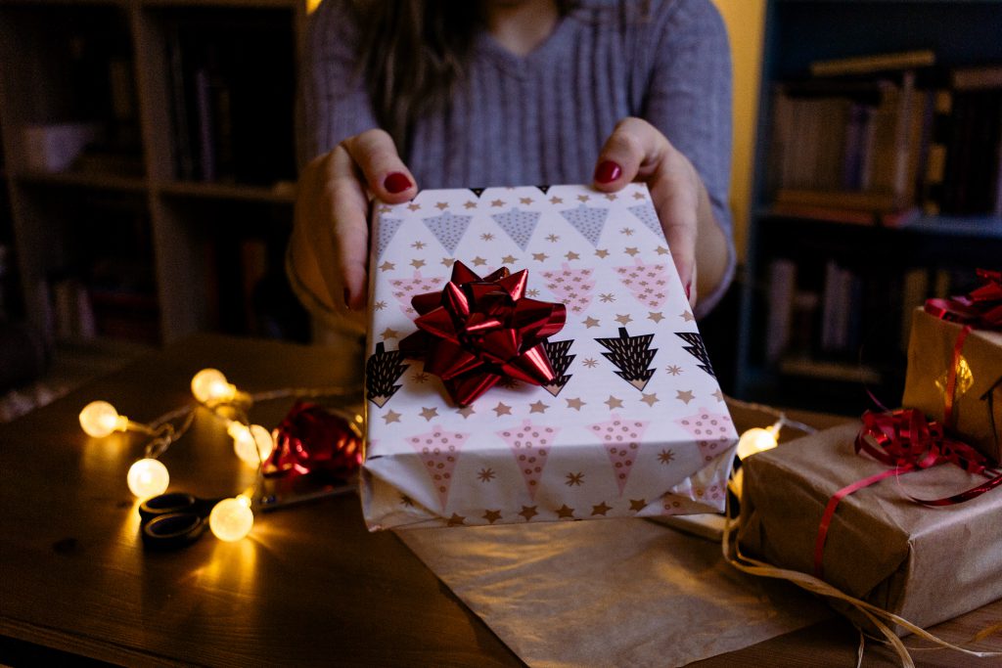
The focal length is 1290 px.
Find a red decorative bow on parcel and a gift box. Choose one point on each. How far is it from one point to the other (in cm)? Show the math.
Red decorative bow on parcel: pixel (484, 332), depth ≈ 79.0 cm
Gift box: pixel (593, 391), depth ≈ 79.2 cm
Difference across the image ≈ 7.7 cm
Depth difference = 79.2 - 79.0 = 0.2 cm
Straight-line distance = √(difference across the image² + depth difference²) = √(7.7² + 0.2²) = 7.7 cm
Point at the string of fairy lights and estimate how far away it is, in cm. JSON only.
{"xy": [167, 432], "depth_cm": 108.5}
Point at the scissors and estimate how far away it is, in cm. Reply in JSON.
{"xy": [173, 519], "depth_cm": 92.9}
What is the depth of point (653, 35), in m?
1.309
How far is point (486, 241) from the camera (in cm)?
90.2
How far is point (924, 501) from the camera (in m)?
0.805
